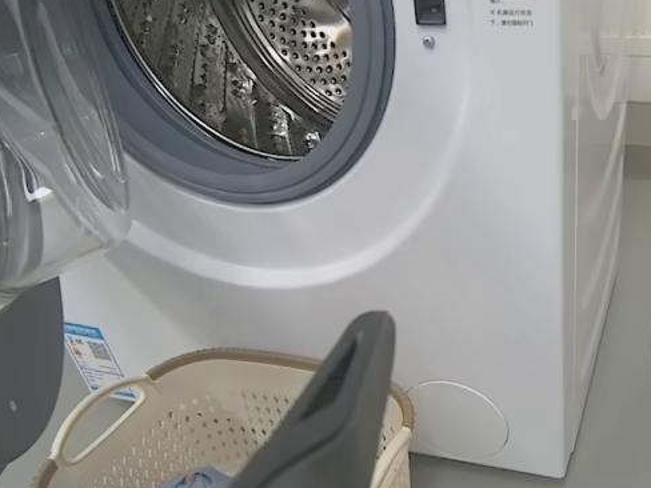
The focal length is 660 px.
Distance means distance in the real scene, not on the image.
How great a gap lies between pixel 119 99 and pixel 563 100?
385 millimetres

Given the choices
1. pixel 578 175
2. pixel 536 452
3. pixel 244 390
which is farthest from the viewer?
pixel 244 390

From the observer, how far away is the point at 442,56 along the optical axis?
0.44 meters

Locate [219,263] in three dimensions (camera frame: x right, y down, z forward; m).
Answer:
(-0.093, 0.018, 0.650)

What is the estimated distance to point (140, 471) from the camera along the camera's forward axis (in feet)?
2.15

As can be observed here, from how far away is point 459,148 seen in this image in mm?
457

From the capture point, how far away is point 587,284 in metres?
0.56

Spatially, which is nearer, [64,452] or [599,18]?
[599,18]

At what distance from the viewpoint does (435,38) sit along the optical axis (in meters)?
0.44

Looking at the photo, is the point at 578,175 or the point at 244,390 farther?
the point at 244,390

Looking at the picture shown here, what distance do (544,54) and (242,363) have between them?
42.1 centimetres

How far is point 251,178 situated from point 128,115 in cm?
12.1

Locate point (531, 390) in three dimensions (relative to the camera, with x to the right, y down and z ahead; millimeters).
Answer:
(168, 123, 528)

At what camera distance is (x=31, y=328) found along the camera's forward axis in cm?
42.2

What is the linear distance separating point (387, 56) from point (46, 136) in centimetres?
21.4

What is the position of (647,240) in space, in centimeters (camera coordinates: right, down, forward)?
(47.3, -0.3, 90.3)

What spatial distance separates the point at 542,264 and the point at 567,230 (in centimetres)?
3.2

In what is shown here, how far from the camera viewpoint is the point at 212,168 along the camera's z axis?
1.979ft

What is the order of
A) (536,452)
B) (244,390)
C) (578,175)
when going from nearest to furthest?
(578,175) < (536,452) < (244,390)

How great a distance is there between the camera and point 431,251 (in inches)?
20.12

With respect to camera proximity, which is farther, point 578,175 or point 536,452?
point 536,452

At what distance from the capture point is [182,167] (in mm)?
607

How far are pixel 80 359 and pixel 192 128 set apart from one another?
13.40 inches
